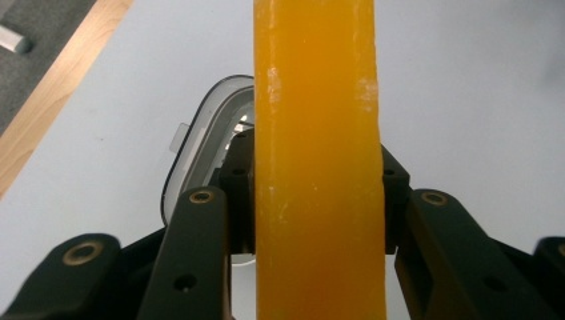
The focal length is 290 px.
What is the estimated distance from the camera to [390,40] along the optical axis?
257 millimetres

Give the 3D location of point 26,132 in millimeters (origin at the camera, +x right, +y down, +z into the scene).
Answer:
(-265, -28, 296)

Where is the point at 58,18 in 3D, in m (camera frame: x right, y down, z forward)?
(-0.831, -0.526, 1.061)

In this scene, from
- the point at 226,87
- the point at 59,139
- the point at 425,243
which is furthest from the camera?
the point at 59,139

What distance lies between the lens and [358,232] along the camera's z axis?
7.4 centimetres

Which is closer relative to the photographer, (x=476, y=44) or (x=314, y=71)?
(x=314, y=71)

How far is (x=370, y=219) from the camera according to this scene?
0.075 meters

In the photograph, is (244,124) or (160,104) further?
(160,104)

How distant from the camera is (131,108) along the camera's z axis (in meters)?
0.268

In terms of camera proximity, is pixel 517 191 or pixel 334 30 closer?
pixel 334 30

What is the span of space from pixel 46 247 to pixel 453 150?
0.351m

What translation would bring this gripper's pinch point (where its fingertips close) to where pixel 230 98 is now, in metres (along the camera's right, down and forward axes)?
(-0.044, -0.043, 0.112)

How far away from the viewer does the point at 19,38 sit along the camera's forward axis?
39.91 inches

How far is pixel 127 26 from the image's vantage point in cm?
29.0

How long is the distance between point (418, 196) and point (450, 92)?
0.680 ft

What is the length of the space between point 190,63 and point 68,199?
16.3cm

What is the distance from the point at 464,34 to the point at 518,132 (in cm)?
9.7

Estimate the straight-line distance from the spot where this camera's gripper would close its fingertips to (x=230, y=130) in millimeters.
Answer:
128

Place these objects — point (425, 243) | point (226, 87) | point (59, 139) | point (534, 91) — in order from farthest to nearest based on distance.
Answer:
point (59, 139)
point (534, 91)
point (226, 87)
point (425, 243)

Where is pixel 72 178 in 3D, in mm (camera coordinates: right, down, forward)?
(-188, 16, 257)

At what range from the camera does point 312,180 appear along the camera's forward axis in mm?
74

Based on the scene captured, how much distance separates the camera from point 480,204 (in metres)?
0.221

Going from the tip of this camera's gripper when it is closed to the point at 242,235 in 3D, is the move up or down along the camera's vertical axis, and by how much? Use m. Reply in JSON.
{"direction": "down", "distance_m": 0.027}

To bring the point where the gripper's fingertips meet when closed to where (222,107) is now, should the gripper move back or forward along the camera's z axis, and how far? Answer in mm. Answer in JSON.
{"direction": "forward", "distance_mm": 114}

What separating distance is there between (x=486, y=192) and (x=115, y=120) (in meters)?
0.322

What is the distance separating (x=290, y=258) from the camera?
0.240ft
